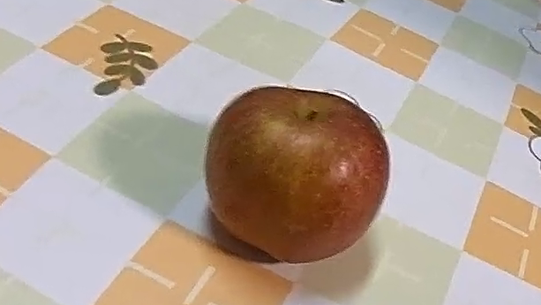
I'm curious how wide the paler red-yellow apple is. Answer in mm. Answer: 64
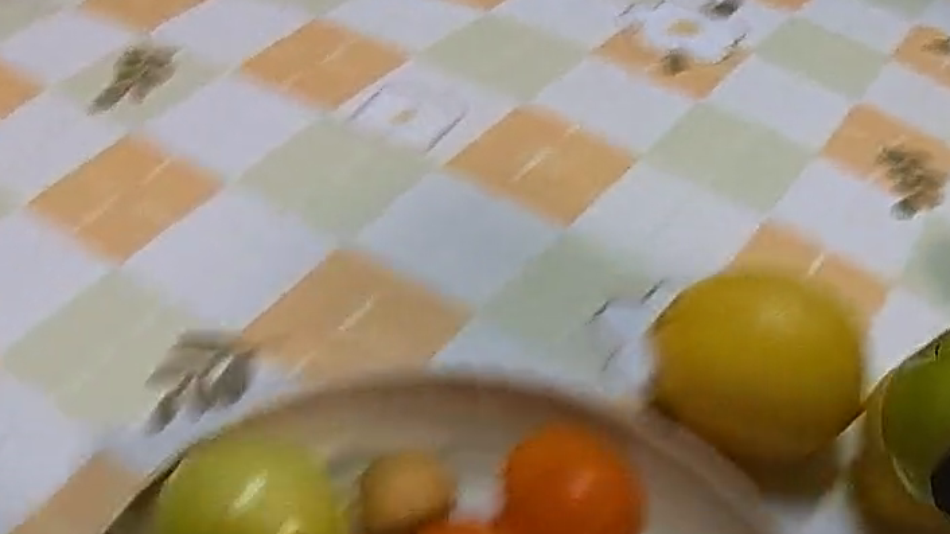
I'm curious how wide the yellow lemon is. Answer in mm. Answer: 60
